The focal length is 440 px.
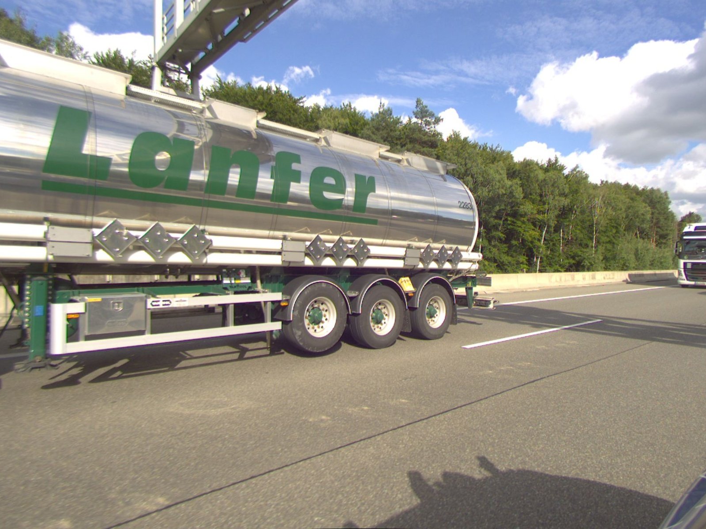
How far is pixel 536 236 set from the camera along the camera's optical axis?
60.2 m

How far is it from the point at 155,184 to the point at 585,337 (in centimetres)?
788

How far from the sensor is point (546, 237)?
70.5m

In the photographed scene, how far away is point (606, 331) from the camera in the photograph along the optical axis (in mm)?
9250

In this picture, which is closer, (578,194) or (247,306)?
(247,306)

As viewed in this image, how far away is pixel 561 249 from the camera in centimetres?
7347

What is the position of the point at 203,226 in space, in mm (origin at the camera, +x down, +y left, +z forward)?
(-472, 1930, 5693)

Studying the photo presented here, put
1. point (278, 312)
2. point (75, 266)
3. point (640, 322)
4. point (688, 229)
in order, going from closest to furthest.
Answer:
point (75, 266), point (278, 312), point (640, 322), point (688, 229)

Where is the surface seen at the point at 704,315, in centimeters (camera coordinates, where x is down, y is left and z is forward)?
(137, -977, 1198)

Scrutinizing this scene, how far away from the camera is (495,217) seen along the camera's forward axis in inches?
2379

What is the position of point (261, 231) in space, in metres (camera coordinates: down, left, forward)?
(-0.45, 1.30, 6.24)

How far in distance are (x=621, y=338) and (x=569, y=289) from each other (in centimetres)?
1525

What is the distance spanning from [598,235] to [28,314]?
8772 centimetres

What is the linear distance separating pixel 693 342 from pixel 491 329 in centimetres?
363

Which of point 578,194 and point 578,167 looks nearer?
point 578,194

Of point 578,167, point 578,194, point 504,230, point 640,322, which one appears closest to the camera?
point 640,322

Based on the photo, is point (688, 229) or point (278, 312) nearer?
point (278, 312)

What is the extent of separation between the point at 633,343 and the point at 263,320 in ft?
22.4

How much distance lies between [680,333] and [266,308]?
8448mm

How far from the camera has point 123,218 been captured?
5.09 m

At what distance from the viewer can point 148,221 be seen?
17.3 feet

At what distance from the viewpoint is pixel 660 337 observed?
28.0 feet

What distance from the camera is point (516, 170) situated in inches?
2379
